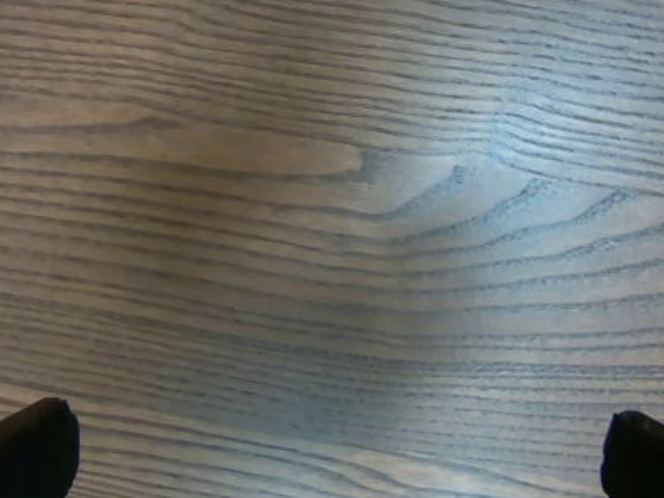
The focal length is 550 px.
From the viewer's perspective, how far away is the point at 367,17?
8.07 inches

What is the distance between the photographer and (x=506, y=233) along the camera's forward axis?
0.698 feet

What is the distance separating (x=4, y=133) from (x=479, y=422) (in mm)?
226

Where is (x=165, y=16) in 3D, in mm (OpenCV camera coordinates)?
(-64, -90, 211)

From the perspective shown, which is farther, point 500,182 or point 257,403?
point 257,403

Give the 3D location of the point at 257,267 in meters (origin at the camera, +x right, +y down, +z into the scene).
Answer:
(-0.030, 0.007, 0.223)

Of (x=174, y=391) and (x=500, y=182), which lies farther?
(x=174, y=391)

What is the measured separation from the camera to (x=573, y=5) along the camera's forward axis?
198 millimetres

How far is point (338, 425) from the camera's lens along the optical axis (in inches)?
9.09

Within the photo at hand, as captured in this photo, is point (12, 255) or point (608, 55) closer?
point (608, 55)

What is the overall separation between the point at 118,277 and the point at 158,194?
0.128ft

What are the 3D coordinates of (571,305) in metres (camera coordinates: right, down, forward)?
(0.094, 0.022, 0.215)

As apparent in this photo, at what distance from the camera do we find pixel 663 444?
0.261 ft

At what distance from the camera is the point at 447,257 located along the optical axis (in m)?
0.216

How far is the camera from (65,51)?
216mm

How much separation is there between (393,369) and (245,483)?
0.081m

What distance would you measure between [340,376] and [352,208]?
69 millimetres

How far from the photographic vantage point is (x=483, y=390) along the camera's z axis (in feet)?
0.733

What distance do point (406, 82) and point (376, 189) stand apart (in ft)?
0.138

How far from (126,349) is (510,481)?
6.66 inches

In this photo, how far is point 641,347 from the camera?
8.48 inches
